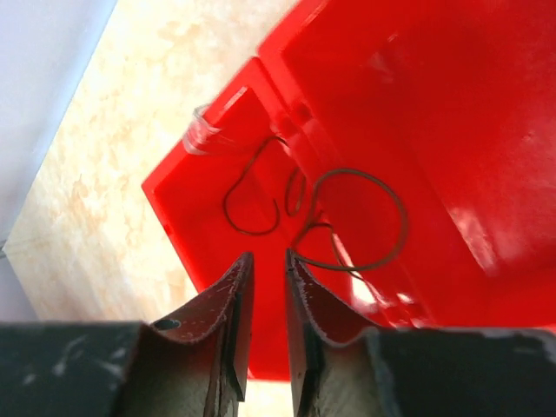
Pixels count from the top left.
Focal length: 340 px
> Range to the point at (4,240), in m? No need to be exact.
about 0.70 m
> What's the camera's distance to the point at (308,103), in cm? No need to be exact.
about 13 cm
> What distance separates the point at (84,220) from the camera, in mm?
about 459 mm
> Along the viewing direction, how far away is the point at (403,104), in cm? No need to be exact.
about 18 cm
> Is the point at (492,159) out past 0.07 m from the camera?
yes
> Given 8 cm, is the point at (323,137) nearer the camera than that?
no
